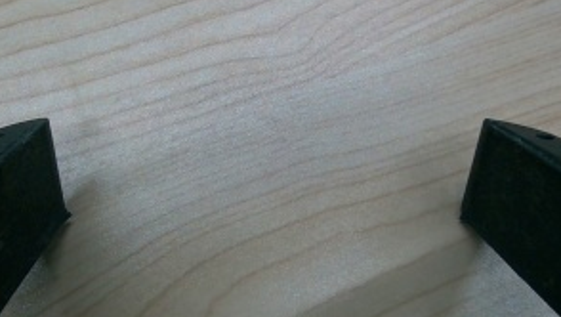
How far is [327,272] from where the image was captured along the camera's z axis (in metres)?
0.100

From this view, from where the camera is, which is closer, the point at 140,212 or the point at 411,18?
the point at 140,212

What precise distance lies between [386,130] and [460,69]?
0.100ft

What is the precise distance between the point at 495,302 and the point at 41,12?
0.141m

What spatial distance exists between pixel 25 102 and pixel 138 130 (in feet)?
0.103

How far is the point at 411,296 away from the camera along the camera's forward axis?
0.100 metres

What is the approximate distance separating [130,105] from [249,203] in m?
0.041

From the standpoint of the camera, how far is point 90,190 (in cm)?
9.9

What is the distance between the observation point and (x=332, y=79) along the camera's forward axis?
0.116m

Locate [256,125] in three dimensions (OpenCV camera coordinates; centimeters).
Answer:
(-0.7, -0.9, 10.9)

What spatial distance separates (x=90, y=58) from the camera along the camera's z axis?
0.358 ft

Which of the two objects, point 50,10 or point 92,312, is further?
point 50,10

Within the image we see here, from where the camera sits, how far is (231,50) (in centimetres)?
11.6

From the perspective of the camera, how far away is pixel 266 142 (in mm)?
108

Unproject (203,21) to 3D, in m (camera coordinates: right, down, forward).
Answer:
(-0.023, -0.040, 0.118)

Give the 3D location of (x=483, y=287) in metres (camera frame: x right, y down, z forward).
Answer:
(0.048, 0.030, 0.103)

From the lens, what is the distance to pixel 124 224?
3.82 inches

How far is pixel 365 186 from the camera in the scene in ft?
0.353

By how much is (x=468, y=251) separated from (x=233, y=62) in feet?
0.252

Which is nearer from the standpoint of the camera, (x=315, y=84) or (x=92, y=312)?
(x=92, y=312)

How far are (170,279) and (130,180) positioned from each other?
0.086 ft
